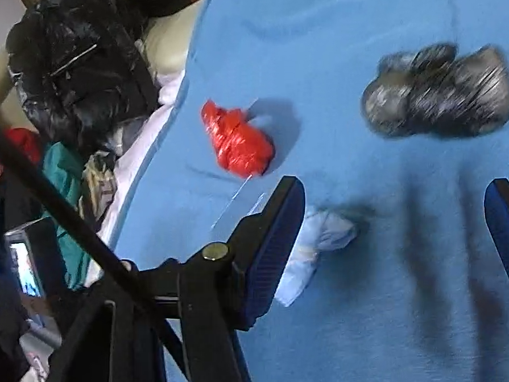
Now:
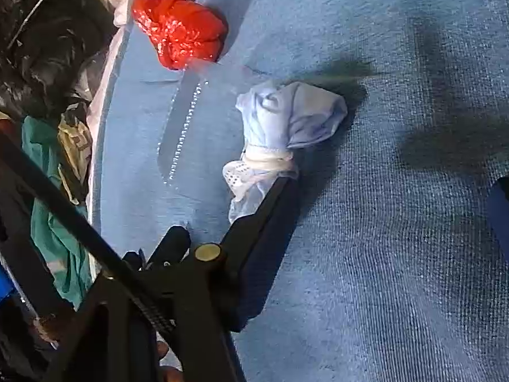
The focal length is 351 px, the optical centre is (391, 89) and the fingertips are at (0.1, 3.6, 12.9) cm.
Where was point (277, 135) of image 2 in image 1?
[312, 239]
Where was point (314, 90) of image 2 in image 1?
[339, 218]
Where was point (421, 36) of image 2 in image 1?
[408, 199]
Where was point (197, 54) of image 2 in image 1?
[250, 166]
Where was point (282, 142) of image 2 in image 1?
[314, 244]
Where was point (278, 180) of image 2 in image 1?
[306, 267]
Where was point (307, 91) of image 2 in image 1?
[334, 217]
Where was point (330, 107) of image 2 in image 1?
[347, 230]
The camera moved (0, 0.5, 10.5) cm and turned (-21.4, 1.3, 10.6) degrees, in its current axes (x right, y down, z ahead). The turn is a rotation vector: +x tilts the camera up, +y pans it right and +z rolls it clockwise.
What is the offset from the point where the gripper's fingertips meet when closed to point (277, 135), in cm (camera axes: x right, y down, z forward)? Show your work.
Match in image 1: (312, 239)
Lens distortion: large, but it has little effect on this depth
With the camera's turn undone = (312, 239) rotated by (21.4, -1.3, -10.6) degrees = (326, 112)
Shift in x = 326 - 277 = 49 px
Pixels from centre = 326 - 391 = -65 px
Depth = (focal length * move right - pixels from centre * move ahead) / shift = (351 * 0 - (-65) * 10.5) / 49 = (0 - (-682.5)) / 49 = 682.5 / 49 = 13.9 cm
Right of the camera: about -4.7 cm
Down from the camera: about 1.9 cm
From the fingertips = (right, down, depth) - fingertips = (-4.7, 1.9, 13.9) - (0.1, 3.6, 12.9) = (-4.8, -1.7, 1.0) cm
Between the fingers? maybe
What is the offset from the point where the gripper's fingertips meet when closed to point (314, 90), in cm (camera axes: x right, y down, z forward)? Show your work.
Match in image 1: (339, 218)
Lens distortion: small
With the camera's turn undone = (339, 218) rotated by (21.4, -1.3, -10.6) degrees = (346, 90)
Shift in x = 346 - 314 = 32 px
Pixels from centre = 346 - 391 = -45 px
Depth = (focal length * move right - pixels from centre * move ahead) / shift = (351 * 0 - (-45) * 10.5) / 32 = (0 - (-472.5)) / 32 = 472.5 / 32 = 14.8 cm
Right of the camera = (x - centre x) * depth / focal length = (314 - 391) * 14.8 / 351 = -3.2 cm
Down from the camera = (y - centre y) * depth / focal length = (90 - 89) * 14.8 / 351 = 0.0 cm
From the fingertips = (right, down, depth) - fingertips = (-3.2, 0.0, 14.8) - (0.1, 3.6, 12.9) = (-3.3, -3.6, 1.9) cm
Between the fingers? no
